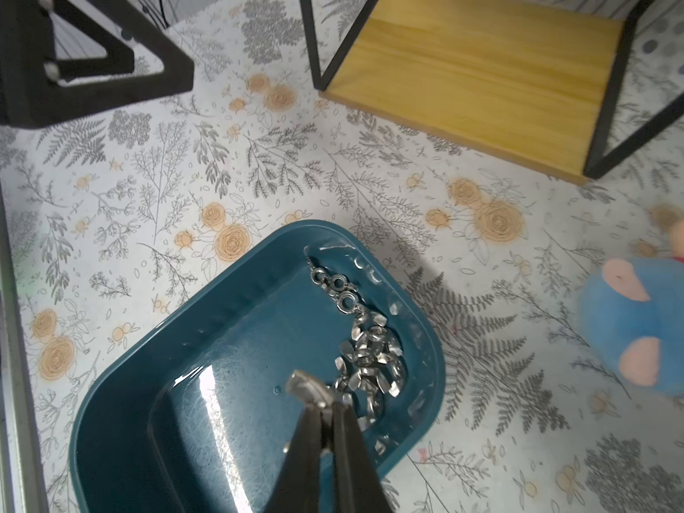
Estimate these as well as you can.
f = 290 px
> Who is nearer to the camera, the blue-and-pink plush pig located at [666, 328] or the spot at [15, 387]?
Of the blue-and-pink plush pig located at [666, 328] and the spot at [15, 387], nearest the camera position is the blue-and-pink plush pig located at [666, 328].
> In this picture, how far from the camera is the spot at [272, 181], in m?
From the viewpoint of this photo, the spot at [272, 181] is 0.318m away.
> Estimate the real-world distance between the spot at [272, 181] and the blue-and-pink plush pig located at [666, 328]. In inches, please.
The spot at [272, 181] and the blue-and-pink plush pig located at [666, 328] sit about 12.9in from each other.
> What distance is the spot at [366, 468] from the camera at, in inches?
The z-distance from the camera to the spot at [366, 468] is 2.6in.
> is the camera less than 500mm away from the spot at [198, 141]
yes
